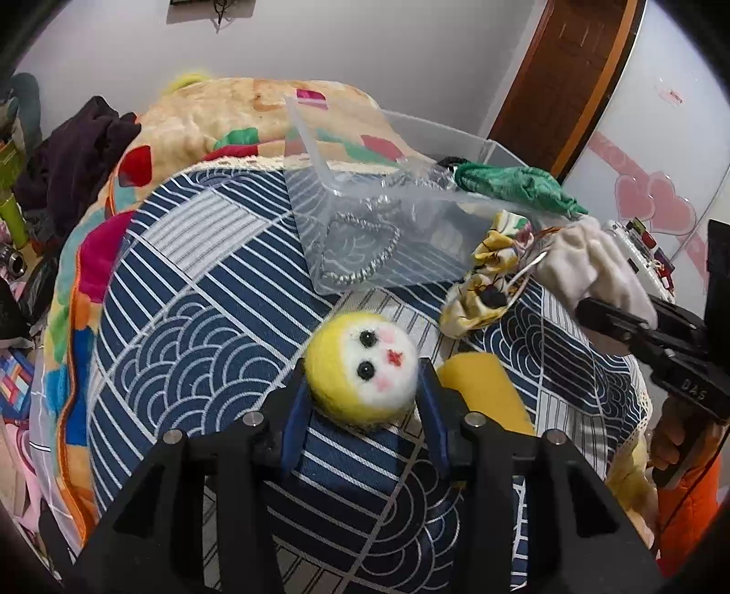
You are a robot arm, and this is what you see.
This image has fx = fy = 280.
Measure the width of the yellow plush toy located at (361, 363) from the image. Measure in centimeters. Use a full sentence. The yellow plush toy located at (361, 363) has a width of 4.4 centimetres.
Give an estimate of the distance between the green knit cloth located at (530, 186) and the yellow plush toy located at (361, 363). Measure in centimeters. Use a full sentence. The real-world distance between the green knit cloth located at (530, 186) and the yellow plush toy located at (361, 363) is approximately 15.5 centimetres.
